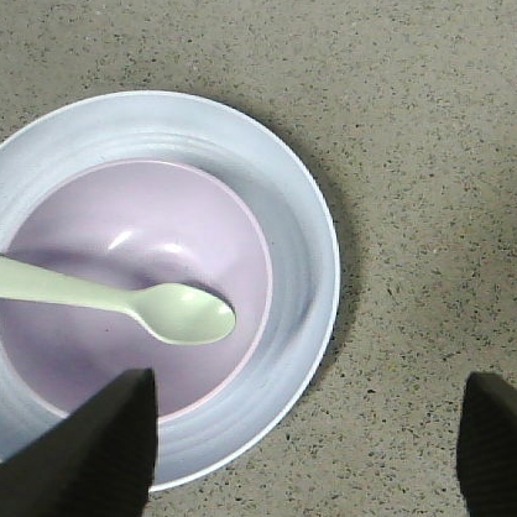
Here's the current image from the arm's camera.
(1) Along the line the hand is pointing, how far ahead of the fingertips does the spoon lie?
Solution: 20.1 cm.
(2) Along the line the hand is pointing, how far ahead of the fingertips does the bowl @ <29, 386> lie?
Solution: 14.4 cm.
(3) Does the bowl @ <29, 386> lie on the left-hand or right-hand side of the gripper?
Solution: Left.
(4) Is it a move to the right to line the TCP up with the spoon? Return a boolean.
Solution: False
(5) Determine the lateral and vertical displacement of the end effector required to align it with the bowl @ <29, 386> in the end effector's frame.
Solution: Left: 13.0 cm, down: 8.5 cm.
